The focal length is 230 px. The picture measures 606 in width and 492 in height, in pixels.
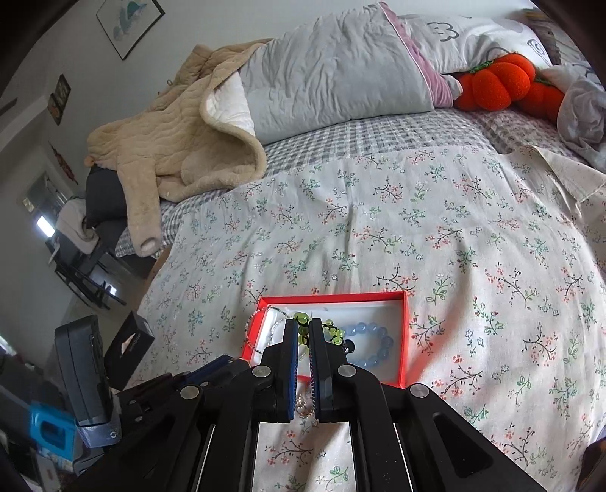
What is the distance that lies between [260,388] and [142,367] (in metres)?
0.494

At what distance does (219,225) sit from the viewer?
57.8cm

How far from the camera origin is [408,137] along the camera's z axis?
0.424 meters

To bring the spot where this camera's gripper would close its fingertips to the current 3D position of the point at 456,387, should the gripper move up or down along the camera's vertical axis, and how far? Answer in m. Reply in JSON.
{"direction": "down", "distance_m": 0.087}

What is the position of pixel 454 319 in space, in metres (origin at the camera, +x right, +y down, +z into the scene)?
(0.167, 0.059, 0.216)

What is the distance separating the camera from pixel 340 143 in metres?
0.511

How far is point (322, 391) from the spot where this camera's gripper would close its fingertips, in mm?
61

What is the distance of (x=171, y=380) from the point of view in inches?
6.74

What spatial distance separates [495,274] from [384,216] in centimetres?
20.4

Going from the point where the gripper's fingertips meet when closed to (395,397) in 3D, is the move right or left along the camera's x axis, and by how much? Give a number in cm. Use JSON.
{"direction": "right", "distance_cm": 2.9}

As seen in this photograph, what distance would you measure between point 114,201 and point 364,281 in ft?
4.089

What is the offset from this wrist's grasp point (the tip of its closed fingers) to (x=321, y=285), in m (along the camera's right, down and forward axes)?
(0.024, -0.011, 0.200)

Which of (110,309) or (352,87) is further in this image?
(110,309)

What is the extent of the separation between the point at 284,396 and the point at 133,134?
50.87 inches

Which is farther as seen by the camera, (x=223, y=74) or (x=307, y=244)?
(x=223, y=74)

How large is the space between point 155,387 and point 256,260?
0.292 metres

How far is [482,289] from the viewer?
8.57 inches

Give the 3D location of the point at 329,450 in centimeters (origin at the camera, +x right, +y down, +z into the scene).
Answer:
(2.5, 18.3, 17.9)

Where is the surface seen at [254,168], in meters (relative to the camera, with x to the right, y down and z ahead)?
(-0.122, -0.241, 0.531)

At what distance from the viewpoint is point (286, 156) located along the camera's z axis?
1.873 ft

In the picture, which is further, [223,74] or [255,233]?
[223,74]

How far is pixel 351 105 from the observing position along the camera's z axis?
1.768ft

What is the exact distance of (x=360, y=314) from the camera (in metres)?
0.237

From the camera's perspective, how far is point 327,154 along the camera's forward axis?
48.6cm

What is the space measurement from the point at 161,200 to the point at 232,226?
64.7 cm

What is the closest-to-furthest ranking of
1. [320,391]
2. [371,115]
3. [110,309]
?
[320,391] → [371,115] → [110,309]

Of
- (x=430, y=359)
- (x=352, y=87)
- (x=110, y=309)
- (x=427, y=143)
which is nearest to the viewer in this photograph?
(x=430, y=359)
